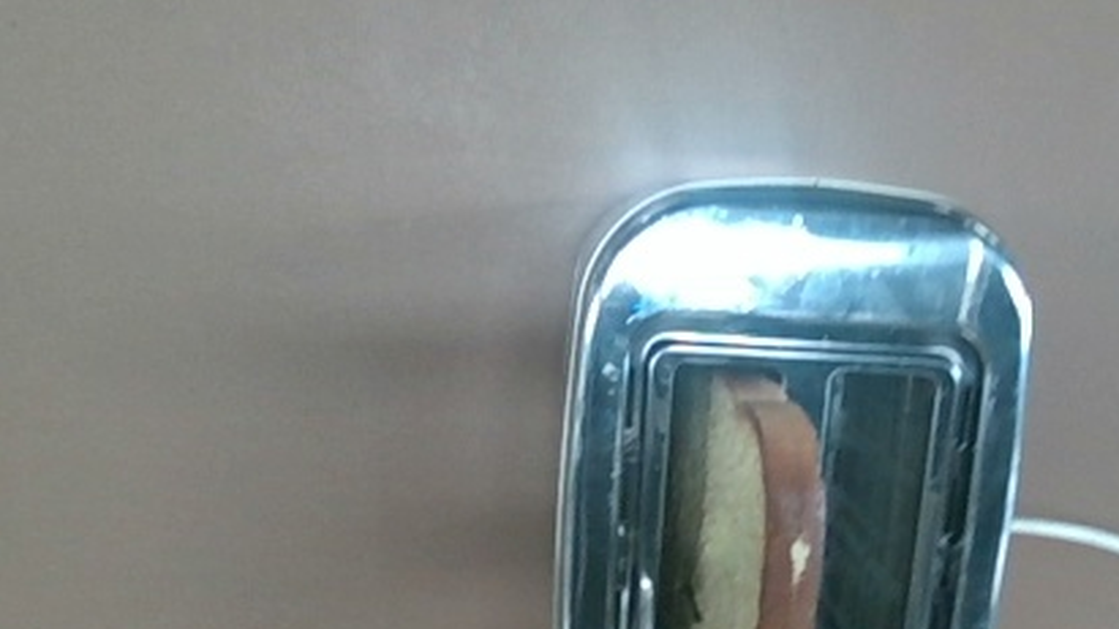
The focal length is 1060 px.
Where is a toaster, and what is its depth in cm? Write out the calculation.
Pixel: (624, 344)
Edge pixels: (559, 514), (1007, 550)
Apparent span = √((1007 - 559)² + (550 - 514)²) = 449 px
True span ≈ 15.7 cm
Distance = focal length · true span / apparent span = 1060 · 15.7 / 449 = 37.1 cm
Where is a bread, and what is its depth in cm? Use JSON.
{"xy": [741, 537], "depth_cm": 33.2}
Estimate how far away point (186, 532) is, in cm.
53.4
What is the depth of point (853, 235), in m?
0.339
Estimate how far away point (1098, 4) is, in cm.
49.8
